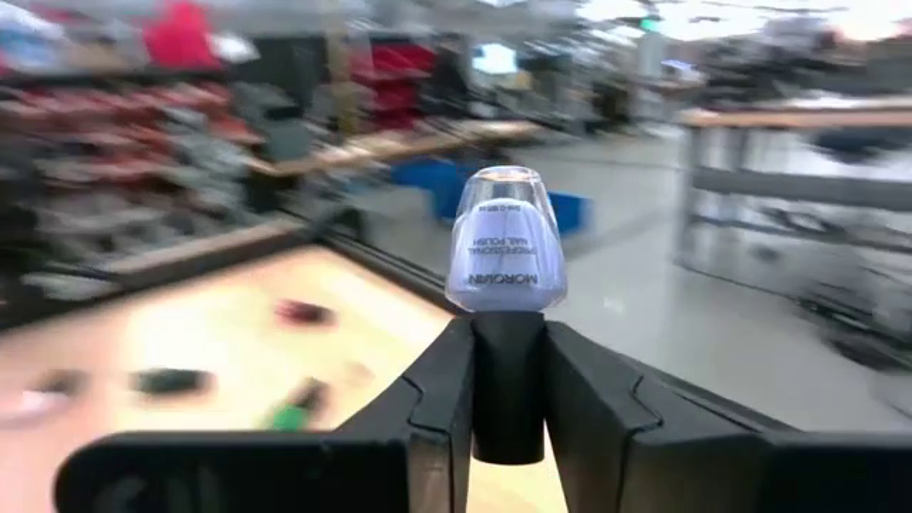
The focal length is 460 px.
**Question:** To grasp the pale lilac nail polish bottle seen at 506,260, what opening width is needed in cm? Answer in JSON.
**Answer:** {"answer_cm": 2.3}

**Question:** Along the viewing direction, how far away is the pale lilac nail polish bottle seen at 506,260 in cm? Answer in JSON.
**Answer:** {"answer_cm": 9.1}

**Question:** What is the length of the pale lilac nail polish bottle seen at 506,260 at its widest or tallest, whichever is longer in cm? Answer in JSON.
**Answer:** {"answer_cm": 3.2}

